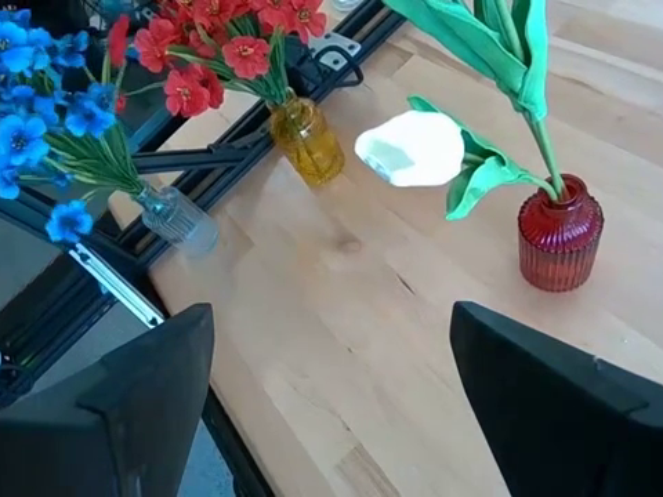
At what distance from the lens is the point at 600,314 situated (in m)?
0.404

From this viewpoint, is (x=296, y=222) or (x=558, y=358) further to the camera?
(x=296, y=222)

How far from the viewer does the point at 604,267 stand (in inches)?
16.48

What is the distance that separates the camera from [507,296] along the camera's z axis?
1.435 ft

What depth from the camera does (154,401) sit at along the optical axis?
68 millimetres

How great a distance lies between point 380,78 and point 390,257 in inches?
10.71

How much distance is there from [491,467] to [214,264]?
1.267ft

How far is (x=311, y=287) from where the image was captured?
517 mm

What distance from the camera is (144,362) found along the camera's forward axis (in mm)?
70

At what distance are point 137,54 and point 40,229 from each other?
0.276m

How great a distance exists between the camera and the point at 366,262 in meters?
0.506

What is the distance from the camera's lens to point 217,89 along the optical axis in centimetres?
33.6

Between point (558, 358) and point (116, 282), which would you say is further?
point (116, 282)

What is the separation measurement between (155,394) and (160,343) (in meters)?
0.012

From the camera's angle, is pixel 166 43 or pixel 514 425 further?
pixel 166 43

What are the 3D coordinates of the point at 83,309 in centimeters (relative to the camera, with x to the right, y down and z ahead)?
(-35.6, 8.8, 61.6)

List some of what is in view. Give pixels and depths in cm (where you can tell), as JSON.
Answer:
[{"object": "yellow vase", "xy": [308, 142], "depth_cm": 51.3}, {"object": "clear glass vase", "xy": [177, 218]}]

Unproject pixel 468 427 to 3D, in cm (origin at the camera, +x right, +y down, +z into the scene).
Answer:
(11.9, 15.6, 40.1)
